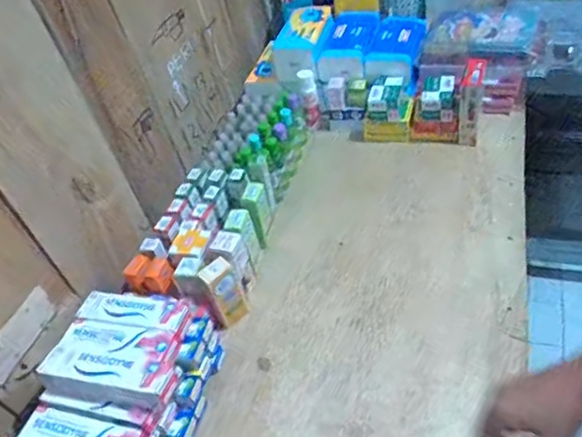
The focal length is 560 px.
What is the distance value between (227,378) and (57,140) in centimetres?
41.9

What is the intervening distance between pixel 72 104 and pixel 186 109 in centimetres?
32.4

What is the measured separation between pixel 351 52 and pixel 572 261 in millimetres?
1039

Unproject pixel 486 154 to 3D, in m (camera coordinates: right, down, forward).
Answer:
(0.378, -0.125, 1.059)

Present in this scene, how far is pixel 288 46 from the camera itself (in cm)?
117.6

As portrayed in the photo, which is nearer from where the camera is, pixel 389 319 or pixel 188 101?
pixel 389 319

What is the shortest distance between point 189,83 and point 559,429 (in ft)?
2.92

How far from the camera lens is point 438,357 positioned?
0.80 m

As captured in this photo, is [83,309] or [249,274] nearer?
[83,309]

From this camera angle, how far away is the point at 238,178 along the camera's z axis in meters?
1.00

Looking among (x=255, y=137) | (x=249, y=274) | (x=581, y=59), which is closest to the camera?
(x=249, y=274)

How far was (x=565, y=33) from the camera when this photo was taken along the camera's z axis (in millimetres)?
1173

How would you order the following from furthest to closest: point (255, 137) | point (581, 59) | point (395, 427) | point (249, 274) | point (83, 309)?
point (581, 59) > point (255, 137) > point (249, 274) > point (83, 309) > point (395, 427)

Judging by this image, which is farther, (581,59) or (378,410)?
(581,59)

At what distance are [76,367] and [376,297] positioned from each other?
0.43m

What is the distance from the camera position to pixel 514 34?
3.737 ft

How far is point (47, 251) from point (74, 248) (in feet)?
0.14

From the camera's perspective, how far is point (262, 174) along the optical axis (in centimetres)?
96.7

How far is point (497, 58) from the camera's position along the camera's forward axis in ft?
3.59

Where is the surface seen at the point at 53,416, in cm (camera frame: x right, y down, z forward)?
(-30.1, 24.9, 74.1)

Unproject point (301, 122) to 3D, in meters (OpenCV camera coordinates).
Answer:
(0.022, -0.199, 1.142)

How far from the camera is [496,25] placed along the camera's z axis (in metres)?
1.16

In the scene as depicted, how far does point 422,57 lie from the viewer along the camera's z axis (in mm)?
1174
